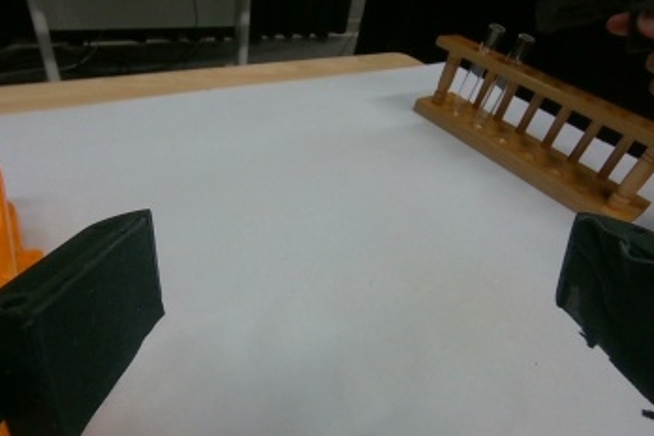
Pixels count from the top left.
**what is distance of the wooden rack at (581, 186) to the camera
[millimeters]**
371 mm

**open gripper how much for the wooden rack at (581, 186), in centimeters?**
9 cm

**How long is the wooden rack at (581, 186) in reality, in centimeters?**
21 cm

